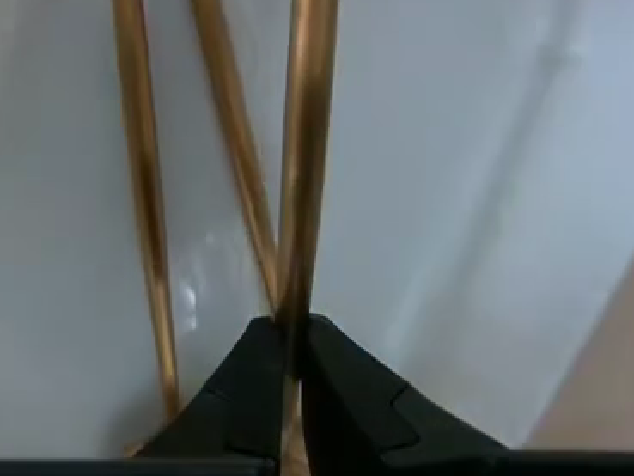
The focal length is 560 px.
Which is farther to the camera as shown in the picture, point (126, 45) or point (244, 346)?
point (126, 45)

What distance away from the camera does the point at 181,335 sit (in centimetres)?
15.2

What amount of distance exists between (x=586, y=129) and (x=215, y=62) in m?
0.111

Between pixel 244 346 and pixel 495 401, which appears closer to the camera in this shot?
pixel 244 346

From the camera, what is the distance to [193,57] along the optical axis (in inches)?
5.25

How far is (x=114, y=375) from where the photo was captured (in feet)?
0.491

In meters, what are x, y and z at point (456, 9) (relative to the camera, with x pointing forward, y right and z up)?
(0.152, 0.036, 0.060)

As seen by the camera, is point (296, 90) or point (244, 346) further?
point (296, 90)

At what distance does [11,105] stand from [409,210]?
109 mm

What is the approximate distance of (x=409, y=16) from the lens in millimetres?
149

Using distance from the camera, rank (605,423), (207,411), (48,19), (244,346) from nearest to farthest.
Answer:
(207,411), (244,346), (48,19), (605,423)

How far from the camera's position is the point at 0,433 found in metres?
0.144

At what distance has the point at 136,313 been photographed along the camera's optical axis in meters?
0.147

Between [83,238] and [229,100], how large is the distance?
51mm

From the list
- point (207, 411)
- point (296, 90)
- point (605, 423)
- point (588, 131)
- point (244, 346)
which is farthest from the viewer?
point (605, 423)

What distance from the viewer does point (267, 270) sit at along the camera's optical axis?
0.499 feet

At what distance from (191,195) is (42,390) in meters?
0.069

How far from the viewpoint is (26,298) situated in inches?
5.37

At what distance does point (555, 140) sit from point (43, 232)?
0.146 meters

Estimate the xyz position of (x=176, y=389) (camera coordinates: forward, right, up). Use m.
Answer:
(0.155, -0.040, -0.043)

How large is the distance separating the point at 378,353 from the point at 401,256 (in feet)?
0.101

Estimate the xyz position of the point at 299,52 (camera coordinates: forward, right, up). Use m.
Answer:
(0.141, -0.005, 0.046)

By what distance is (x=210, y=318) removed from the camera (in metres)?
0.153
